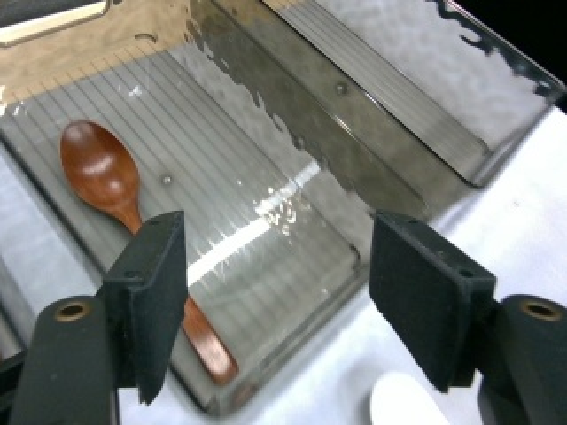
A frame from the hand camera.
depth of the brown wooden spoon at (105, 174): 222mm.
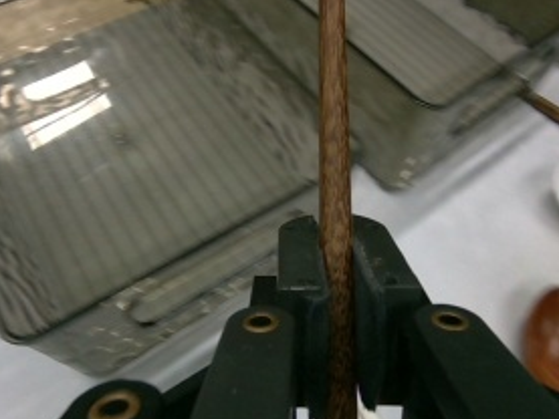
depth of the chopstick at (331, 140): 108mm.
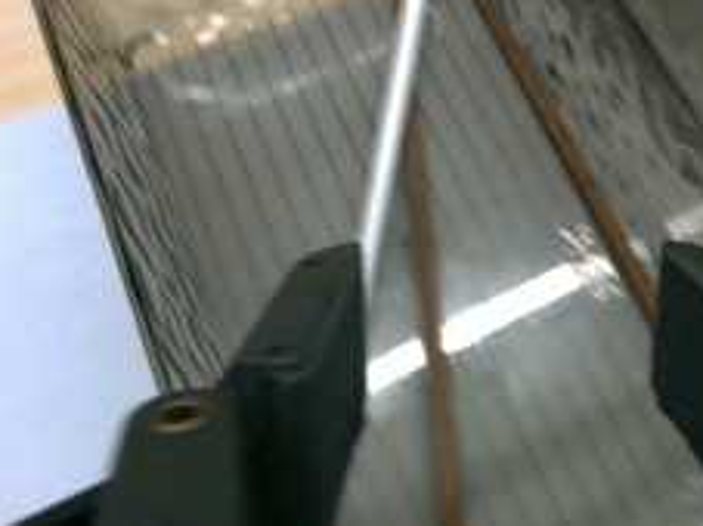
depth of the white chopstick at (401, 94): 258mm.
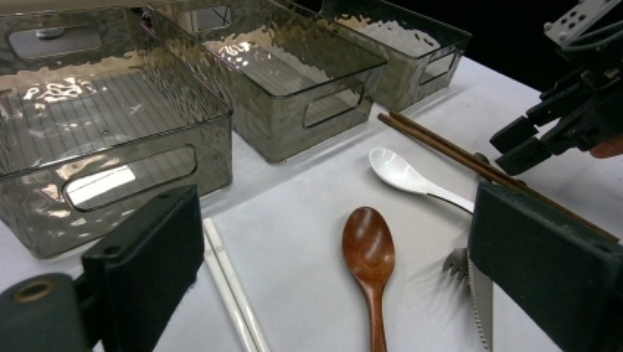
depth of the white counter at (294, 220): 270mm.
